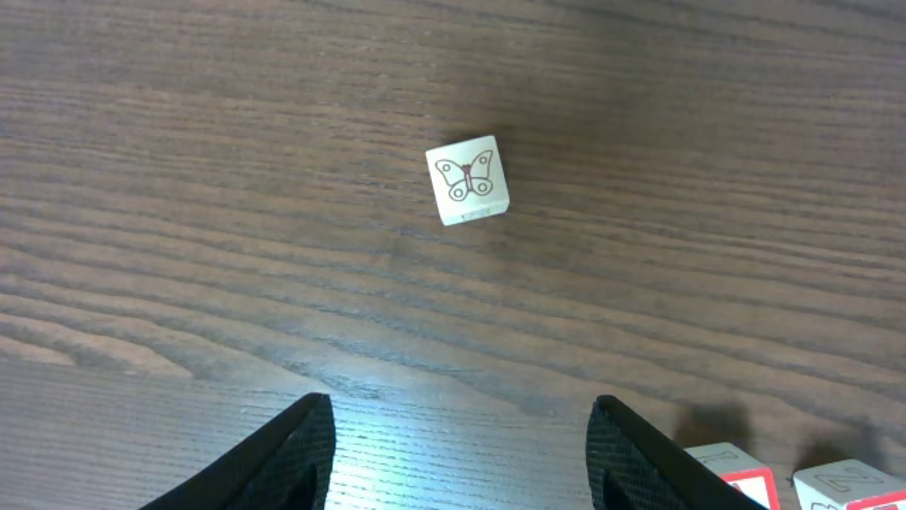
Operator: If the block near x=463, y=163 is handed over to where the red-bordered white cube near x=725, y=459 sits, which way does it travel in the image, left or right?
Robot: right
Operator: Rotating the picture 90 degrees counterclockwise, which would sit farther right, the red-bordered white cube near x=725, y=459 or the block near x=463, y=163?
Robot: the red-bordered white cube
Operator: Does moving the block near x=463, y=163 leftward, as the camera sees it, eat into the gap between it and the red-bordered white cube near x=725, y=459?
Robot: no
